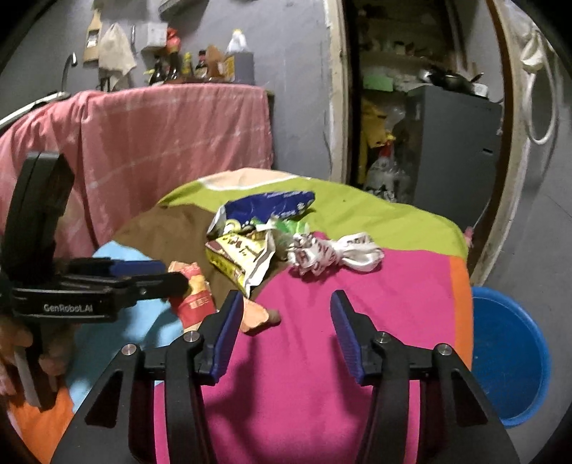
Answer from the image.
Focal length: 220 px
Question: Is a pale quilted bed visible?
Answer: nope

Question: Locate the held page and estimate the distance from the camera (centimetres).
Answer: No held page in view, so I can't say.

Question: Give a pixel on the dark cabinet, and its distance along the optical axis in centimetres.
Answer: (458,143), 73.0 cm

Question: Tell me the distance between the camera and the surface at (102,190). Reply in plain English.
Answer: Roughly 25.1 cm from the viewpoint.

